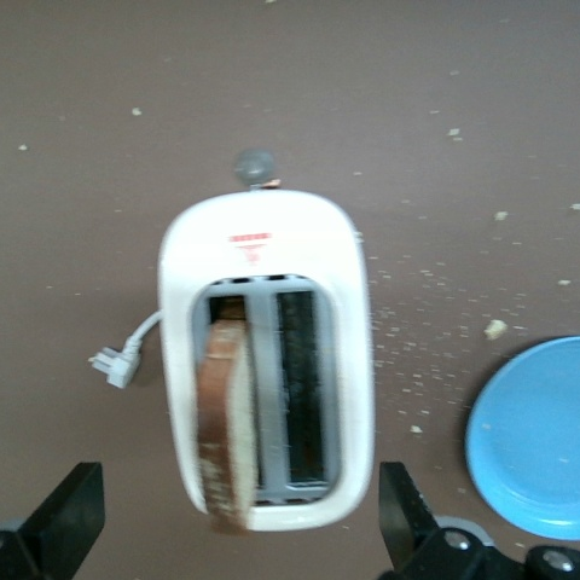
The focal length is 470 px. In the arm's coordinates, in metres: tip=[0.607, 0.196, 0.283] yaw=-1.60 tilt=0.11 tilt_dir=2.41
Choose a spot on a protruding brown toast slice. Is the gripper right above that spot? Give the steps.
Protruding brown toast slice: at (226, 423)
Going straight down, the gripper lands at: (270, 359)
Gap right in the image ≈ -0.015 m
Gap up in the image ≈ -0.008 m
Image right, in the arm's axes = (cos(yaw), sin(yaw)) = (cos(-1.60), sin(-1.60)) = (-0.029, -1.000)
Image up, in the arm's axes = (-sin(yaw), cos(yaw)) = (1.000, -0.029)
Move = gap right × image right + gap up × image up = -0.015 × (-0.029, -1.000) + (-0.008) × (1.000, -0.029) = (-0.008, 0.015) m
Target = tip + move = (0.607, 0.196) + (-0.008, 0.015) = (0.599, 0.211) m
Length of the move = √((-0.008)² + 0.015²) = 0.017 m
Lined up (within 0.02 m)? 0.017 < 0.02, so yes
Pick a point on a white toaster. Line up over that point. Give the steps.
White toaster: at (347, 278)
Going straight down, the gripper lands at: (270, 359)
Gap right in the image ≈ 0.048 m
Gap up in the image ≈ 0.050 m
Image right, in the arm's axes = (cos(yaw), sin(yaw)) = (cos(-1.60), sin(-1.60)) = (-0.029, -1.000)
Image up, in the arm's axes = (-sin(yaw), cos(yaw)) = (1.000, -0.029)
Move = gap right × image right + gap up × image up = 0.048 × (-0.029, -1.000) + 0.050 × (1.000, -0.029) = (0.049, -0.049) m
Target = tip + move = (0.607, 0.196) + (0.049, -0.049) = (0.656, 0.147) m
Length of the move = √(0.049² + (-0.049)²) = 0.069 m
Lined up already (within 0.02 m)? 0.069 ≥ 0.02, so no
